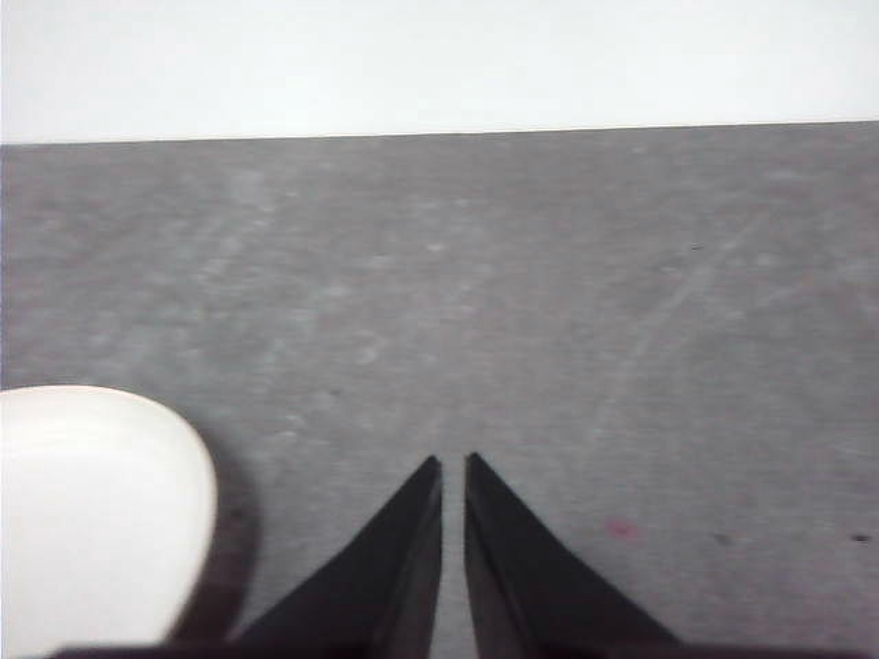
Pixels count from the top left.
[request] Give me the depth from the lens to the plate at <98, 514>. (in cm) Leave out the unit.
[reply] 26.1
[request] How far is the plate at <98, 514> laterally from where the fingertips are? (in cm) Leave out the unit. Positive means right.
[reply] -14.8
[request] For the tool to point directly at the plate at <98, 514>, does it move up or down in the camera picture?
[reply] down
